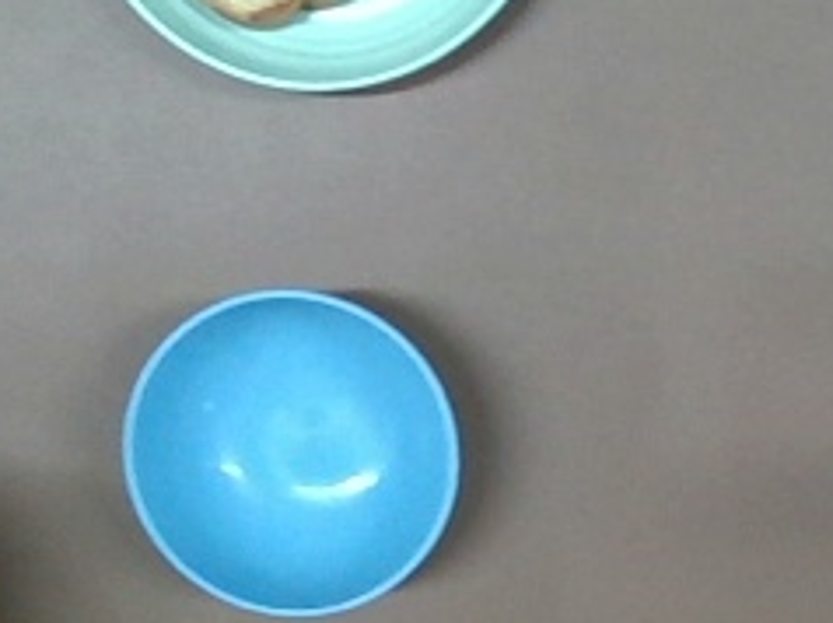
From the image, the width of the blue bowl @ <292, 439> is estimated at 0.134m.
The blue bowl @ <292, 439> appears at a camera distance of 0.586m.
